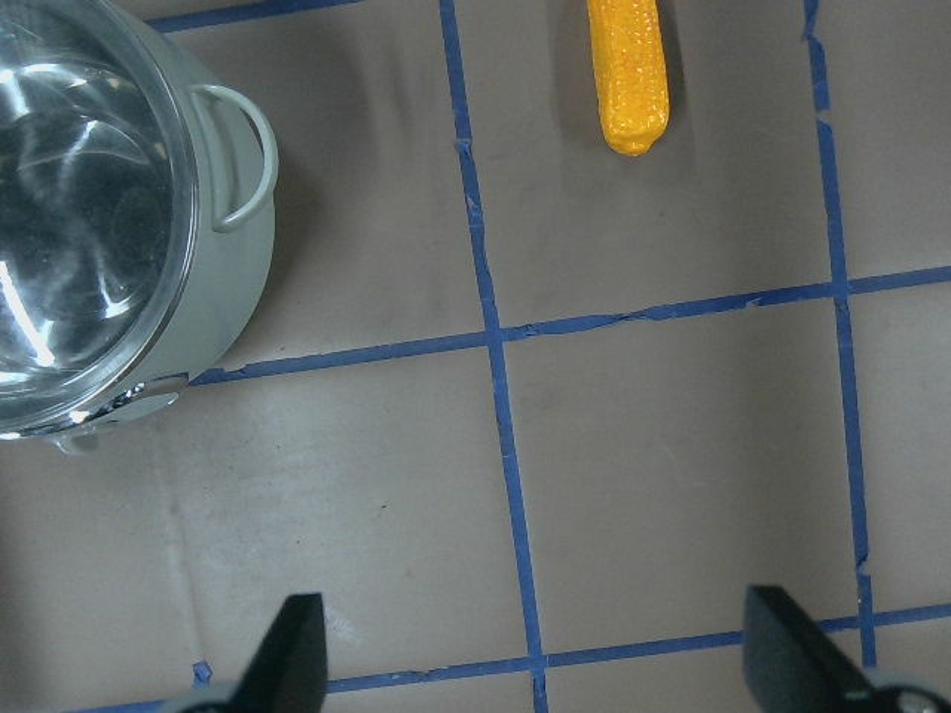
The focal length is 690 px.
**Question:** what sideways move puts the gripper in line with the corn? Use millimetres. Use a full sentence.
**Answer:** To line the gripper up with the corn, it needs to move 76 mm right.

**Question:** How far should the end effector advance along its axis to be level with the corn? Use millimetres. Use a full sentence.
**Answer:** For the fingertips to be even with the corn, the arm must advance 277 mm.

